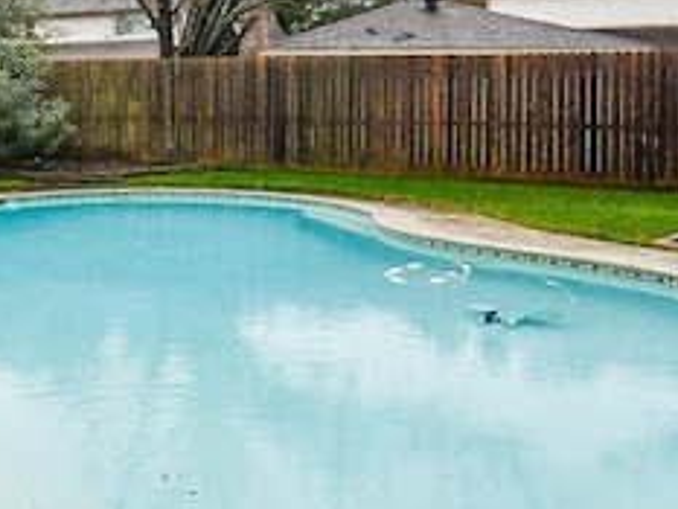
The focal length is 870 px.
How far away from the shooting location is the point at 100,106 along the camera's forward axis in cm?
1362

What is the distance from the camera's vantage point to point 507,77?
1180cm

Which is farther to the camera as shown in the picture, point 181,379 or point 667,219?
point 667,219

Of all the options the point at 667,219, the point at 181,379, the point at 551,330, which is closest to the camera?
the point at 181,379

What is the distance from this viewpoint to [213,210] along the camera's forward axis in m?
10.3

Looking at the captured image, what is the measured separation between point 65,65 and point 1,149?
1911mm

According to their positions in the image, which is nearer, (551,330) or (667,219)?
(551,330)

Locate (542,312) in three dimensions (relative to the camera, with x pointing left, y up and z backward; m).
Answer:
(-1.38, -0.36, -6.44)

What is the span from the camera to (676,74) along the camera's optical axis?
35.9 feet

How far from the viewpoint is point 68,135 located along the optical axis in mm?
12782

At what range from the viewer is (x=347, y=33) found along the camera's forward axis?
1859cm

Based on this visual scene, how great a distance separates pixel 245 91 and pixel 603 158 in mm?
5195

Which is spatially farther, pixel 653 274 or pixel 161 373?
pixel 653 274

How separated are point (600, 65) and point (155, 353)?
25.6ft

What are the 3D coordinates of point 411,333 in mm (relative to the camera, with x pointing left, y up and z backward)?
(-455, -490, -6085)

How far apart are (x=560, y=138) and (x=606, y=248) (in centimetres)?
454

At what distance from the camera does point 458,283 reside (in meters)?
7.10

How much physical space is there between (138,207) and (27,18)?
10.3 metres

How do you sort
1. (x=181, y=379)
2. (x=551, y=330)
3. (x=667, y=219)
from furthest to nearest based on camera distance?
(x=667, y=219) > (x=551, y=330) > (x=181, y=379)

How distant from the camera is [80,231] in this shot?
30.2 ft

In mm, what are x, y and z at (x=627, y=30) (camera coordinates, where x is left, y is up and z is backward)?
(-7698, 6160, -24121)

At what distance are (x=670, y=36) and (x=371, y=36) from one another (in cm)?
997

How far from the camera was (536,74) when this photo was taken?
38.1 feet
